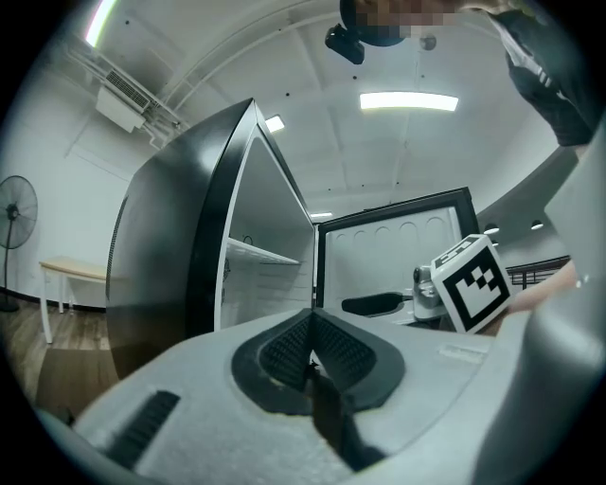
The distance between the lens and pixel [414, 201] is 268 millimeters.
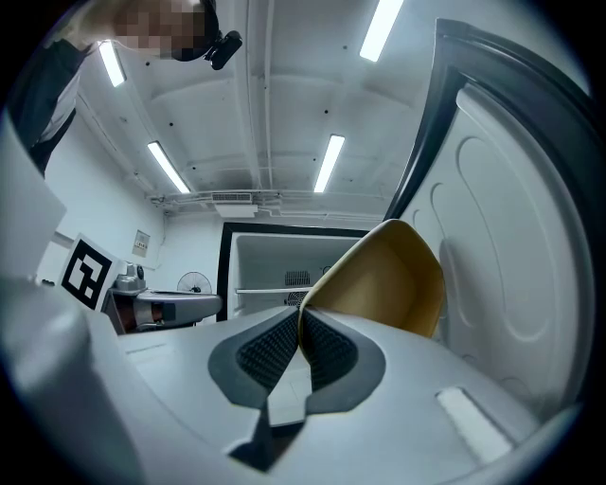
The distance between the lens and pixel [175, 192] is 2638 millimeters.
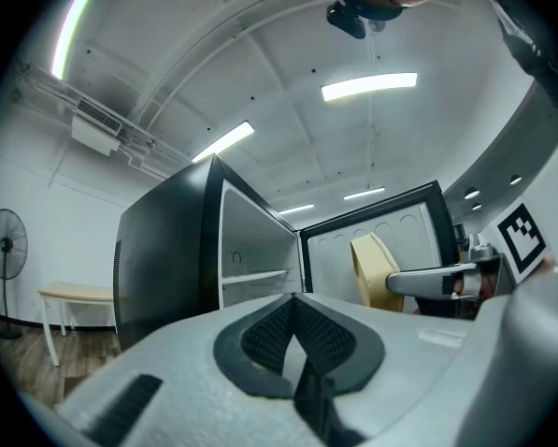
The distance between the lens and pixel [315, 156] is 3265 millimeters.
